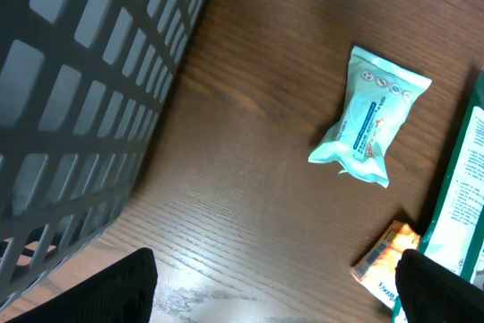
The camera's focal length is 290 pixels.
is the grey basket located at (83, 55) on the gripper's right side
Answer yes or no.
No
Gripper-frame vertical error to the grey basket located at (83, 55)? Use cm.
Up by 6.0 centimetres
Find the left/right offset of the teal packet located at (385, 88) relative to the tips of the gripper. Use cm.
Right by 10.9 centimetres
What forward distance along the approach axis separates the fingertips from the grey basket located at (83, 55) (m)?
0.052 metres
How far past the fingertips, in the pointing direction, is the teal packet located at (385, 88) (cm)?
21.6 centimetres
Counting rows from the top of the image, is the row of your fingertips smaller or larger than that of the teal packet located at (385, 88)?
Larger
